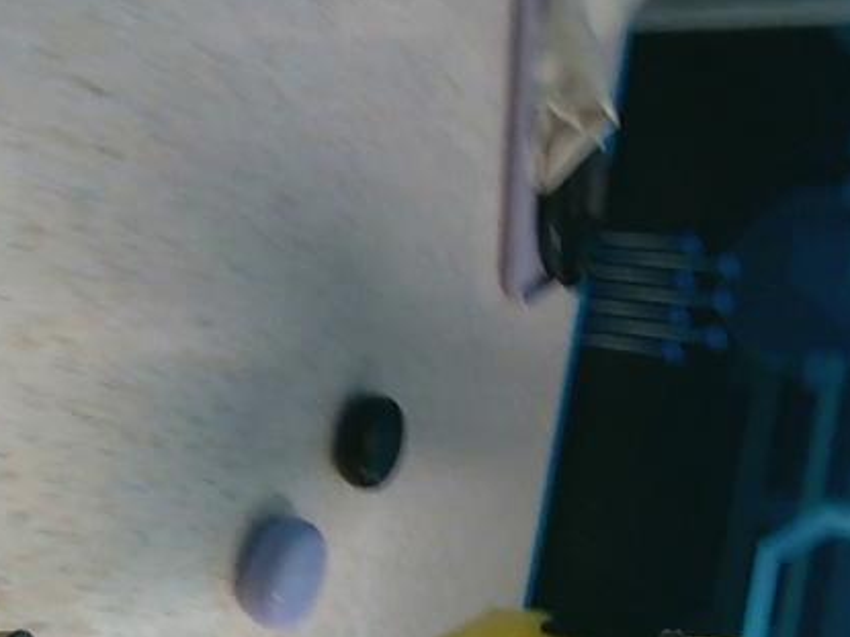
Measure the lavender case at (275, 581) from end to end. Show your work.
True span ≈ 4.7 cm
Endpoints: (261, 623), (297, 516)
Span in pixels = √((297 − 261)² + (623 − 516)²) = 113 px
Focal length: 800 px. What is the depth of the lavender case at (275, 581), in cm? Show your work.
Distance from the camera = focal length × true span ÷ span in pixels = 800 × 4.7 ÷ 113 = 33.3 cm
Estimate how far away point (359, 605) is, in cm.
45.1
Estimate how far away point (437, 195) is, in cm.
45.6
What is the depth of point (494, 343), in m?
0.585
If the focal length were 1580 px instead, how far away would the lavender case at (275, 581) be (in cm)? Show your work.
Distance from the camera = focal length × true span ÷ span in pixels = 1580 × 4.7 ÷ 113 = 65.7 cm
